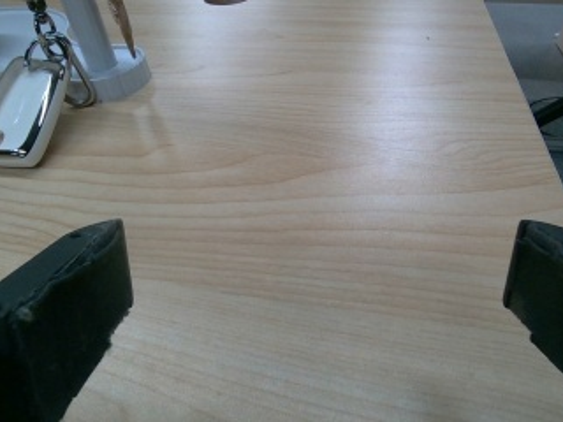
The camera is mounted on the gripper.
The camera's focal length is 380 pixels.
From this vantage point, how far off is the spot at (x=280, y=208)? 0.173 m from the camera.
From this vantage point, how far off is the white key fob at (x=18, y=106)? 0.206 m from the camera.
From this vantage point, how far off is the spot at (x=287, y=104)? 0.237 m from the camera.
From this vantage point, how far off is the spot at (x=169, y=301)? 0.141 m from the camera.
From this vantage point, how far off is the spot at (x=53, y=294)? 0.062 m from the camera.
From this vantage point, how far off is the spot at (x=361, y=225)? 0.163 m from the camera.
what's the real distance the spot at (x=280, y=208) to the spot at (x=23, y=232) Straight line: 0.115 m.
